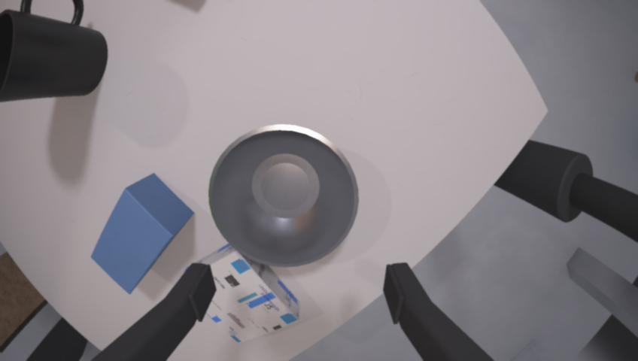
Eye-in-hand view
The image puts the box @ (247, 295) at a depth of 20.8 centimeters.
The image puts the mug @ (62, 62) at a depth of 11.7 centimeters.
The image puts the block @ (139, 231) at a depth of 16.7 centimeters.
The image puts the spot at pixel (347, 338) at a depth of 111.6 centimeters.
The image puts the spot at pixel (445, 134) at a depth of 20.9 centimeters.
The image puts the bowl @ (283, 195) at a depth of 21.1 centimeters.
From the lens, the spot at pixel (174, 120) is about 19.2 centimeters away.
